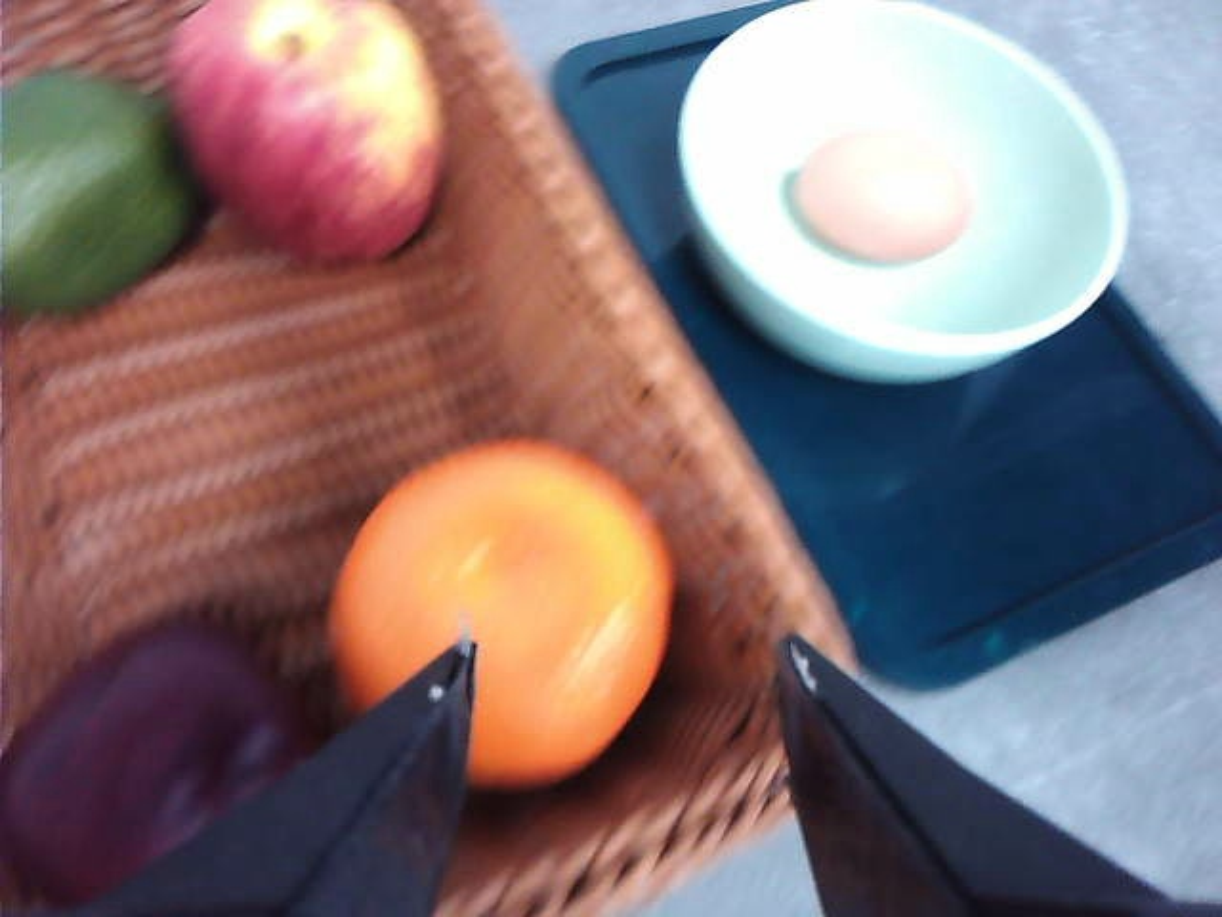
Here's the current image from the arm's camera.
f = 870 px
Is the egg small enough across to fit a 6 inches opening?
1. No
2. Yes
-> 2
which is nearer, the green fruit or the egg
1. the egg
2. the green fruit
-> 2
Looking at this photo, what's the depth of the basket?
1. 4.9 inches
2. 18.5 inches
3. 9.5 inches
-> 3
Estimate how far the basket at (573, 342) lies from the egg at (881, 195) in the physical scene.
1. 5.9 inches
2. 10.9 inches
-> 1
